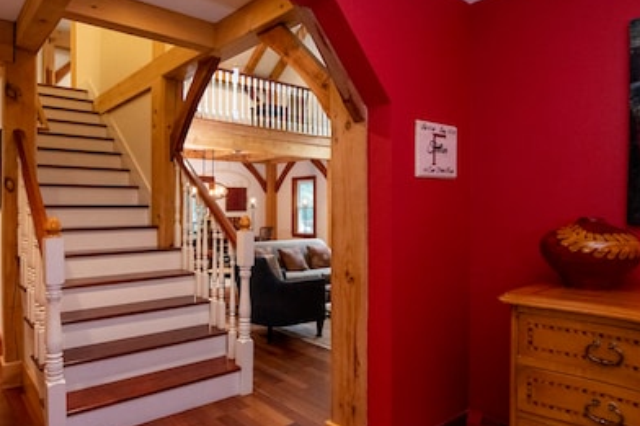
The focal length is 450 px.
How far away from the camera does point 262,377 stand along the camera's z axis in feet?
10.8

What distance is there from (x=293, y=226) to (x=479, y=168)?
9575mm

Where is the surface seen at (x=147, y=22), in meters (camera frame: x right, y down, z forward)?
(-1.09, -1.20, 2.78)

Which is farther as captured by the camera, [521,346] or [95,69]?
[95,69]

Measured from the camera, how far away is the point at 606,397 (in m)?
1.54

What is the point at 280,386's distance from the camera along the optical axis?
3167 mm

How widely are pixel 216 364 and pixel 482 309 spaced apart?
1718 millimetres

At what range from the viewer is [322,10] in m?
1.81

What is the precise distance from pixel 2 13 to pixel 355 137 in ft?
8.36

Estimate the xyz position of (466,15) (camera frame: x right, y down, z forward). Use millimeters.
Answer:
(747, -1032, 2497)

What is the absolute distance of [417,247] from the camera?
2.17m

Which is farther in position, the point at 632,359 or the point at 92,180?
the point at 92,180

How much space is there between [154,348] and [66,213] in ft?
5.53

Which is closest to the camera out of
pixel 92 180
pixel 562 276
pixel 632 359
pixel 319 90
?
pixel 632 359

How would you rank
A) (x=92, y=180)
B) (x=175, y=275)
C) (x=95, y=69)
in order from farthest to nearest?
(x=95, y=69)
(x=92, y=180)
(x=175, y=275)

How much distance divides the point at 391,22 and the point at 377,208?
0.81m

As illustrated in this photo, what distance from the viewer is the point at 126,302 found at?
3.20 m

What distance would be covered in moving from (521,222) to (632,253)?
23.9 inches

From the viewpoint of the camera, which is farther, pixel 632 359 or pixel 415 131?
pixel 415 131

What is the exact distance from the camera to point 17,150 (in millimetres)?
3014

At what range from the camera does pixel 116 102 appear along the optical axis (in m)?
4.57

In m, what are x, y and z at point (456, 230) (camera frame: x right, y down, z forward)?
(0.68, 0.10, 2.42)

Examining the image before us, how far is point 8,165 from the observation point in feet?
9.90
